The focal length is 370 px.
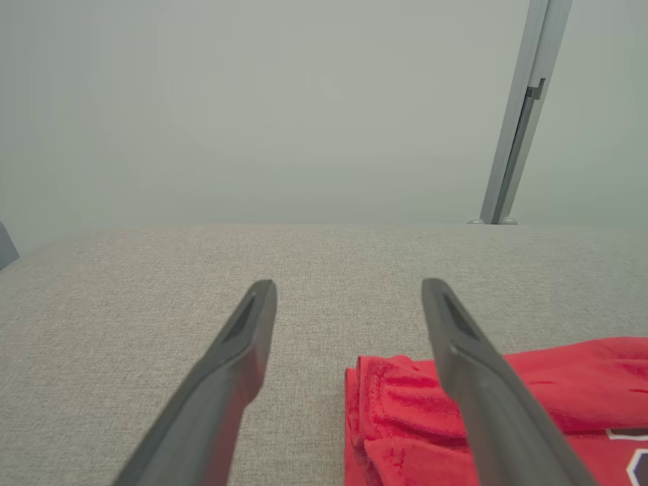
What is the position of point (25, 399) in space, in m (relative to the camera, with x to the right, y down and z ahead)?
(-0.178, 0.093, 0.221)

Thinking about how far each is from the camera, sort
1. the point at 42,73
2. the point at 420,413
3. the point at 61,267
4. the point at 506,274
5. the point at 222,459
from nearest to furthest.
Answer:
the point at 222,459 → the point at 420,413 → the point at 506,274 → the point at 61,267 → the point at 42,73

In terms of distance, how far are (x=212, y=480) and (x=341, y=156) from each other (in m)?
0.65

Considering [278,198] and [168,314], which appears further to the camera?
[278,198]

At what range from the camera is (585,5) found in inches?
21.79

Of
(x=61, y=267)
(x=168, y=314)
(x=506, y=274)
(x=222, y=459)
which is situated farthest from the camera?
(x=61, y=267)

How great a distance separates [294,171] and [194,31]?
0.860 ft

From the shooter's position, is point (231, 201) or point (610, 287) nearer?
point (610, 287)

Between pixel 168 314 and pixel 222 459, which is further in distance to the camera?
pixel 168 314

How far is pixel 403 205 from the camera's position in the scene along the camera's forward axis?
0.72m

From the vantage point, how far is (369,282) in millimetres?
306

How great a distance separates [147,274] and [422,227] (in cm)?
29.1

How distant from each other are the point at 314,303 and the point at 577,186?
2.247ft

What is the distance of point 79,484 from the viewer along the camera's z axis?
174mm

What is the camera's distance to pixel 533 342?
23.6 cm

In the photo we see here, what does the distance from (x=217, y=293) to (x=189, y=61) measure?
46.4cm

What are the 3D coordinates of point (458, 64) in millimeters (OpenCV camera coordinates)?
(222, -296, 597)

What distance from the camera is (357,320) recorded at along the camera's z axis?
0.866ft

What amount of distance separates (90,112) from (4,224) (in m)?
0.31

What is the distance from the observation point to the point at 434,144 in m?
0.66

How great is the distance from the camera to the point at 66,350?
0.26m

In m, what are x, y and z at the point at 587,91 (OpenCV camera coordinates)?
(0.471, -0.273, 0.613)

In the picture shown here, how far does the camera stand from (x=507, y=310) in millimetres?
267
